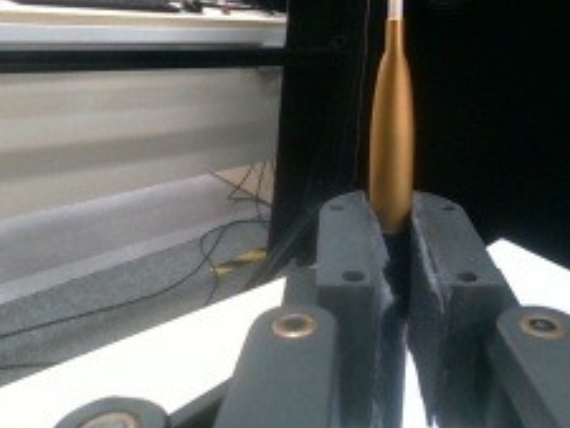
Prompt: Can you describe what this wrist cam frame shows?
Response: A dark grey gripper is holding a slim object with a copper-coloured handle-like section over a bright white surface, with cables on a carpeted floor in the background.

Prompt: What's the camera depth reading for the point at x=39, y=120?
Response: ~1.38 metres.

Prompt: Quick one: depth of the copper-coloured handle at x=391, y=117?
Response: ~0.10 metres.

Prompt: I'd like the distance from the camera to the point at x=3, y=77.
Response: ~1.28 metres.

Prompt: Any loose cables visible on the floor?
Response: Yes, on the left side.

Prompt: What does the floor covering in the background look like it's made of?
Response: It looks like grey carpet.

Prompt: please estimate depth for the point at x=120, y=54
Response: ~1.02 metres.

